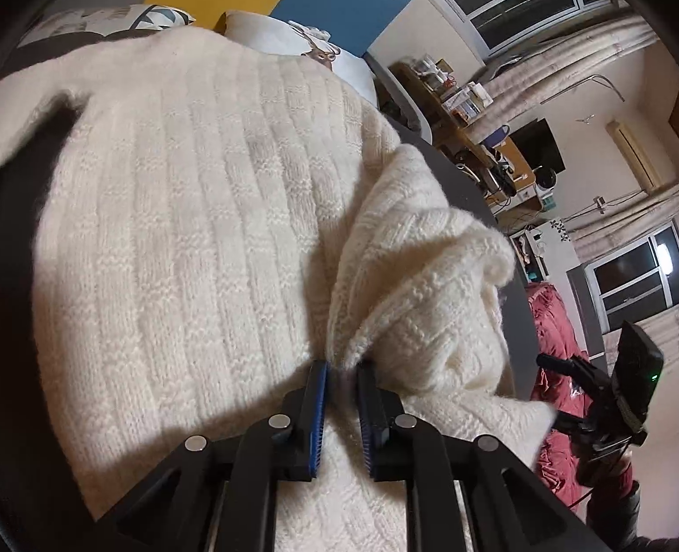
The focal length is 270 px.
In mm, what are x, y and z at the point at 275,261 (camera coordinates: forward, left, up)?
(130, 31, 7)

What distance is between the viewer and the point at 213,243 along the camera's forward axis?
0.110m

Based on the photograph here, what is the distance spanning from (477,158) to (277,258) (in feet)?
4.901

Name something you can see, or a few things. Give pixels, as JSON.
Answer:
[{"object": "pillow", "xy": [265, 37]}]

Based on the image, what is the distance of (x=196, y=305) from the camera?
9.7cm

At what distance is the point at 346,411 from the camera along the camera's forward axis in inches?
4.22

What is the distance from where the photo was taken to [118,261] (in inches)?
3.23

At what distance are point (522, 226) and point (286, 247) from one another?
2.943 m

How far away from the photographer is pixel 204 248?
0.350 ft

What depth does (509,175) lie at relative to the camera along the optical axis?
5.011 ft

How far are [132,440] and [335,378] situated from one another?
88 mm

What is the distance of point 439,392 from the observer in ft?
0.361

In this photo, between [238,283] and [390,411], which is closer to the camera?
[390,411]

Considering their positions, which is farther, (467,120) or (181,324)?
(467,120)

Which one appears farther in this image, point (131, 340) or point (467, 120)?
point (467, 120)

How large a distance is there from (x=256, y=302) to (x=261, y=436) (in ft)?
0.199

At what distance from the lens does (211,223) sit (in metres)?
0.114

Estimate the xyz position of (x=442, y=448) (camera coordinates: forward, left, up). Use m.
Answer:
(0.061, -0.029, -0.048)
